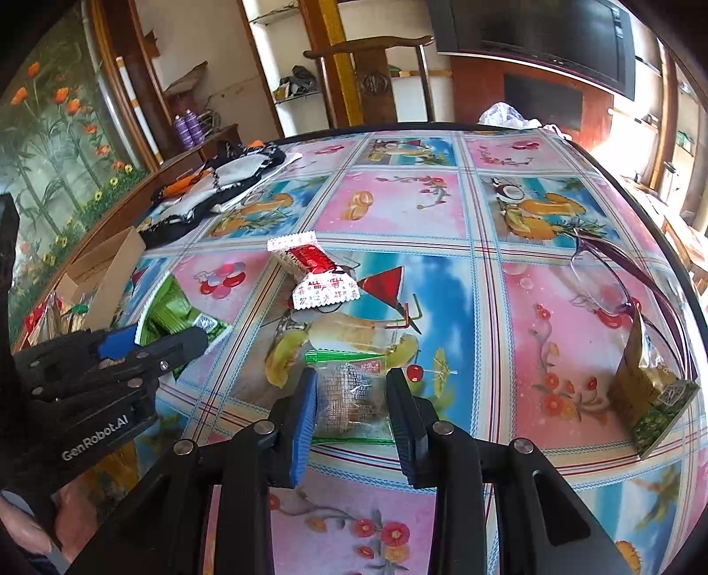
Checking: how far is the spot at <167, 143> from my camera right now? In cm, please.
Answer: Looks like 107.9 cm.
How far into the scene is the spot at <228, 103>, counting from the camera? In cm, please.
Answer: Approximately 119.0 cm.
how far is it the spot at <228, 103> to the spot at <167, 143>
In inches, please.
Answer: Around 17.3 in.
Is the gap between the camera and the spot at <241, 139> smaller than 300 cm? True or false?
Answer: true
